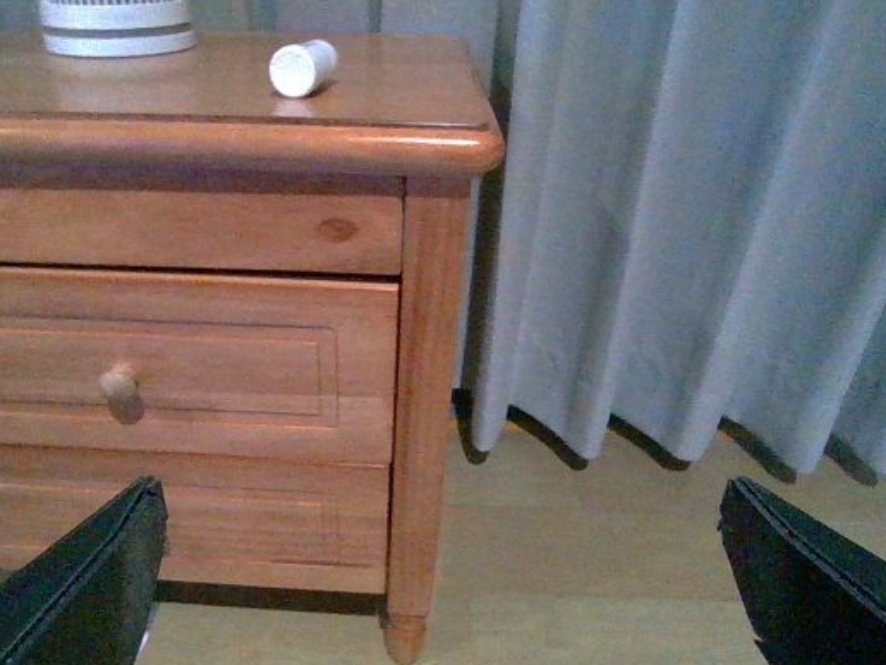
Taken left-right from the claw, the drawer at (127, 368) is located 7 inches to the left.
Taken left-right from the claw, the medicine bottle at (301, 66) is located 2 inches to the left.
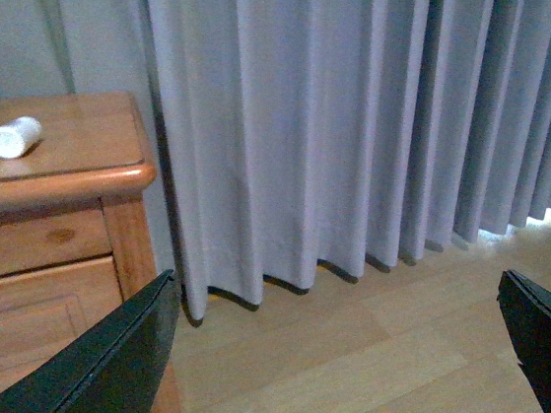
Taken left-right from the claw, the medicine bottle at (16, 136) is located 11 inches to the left.
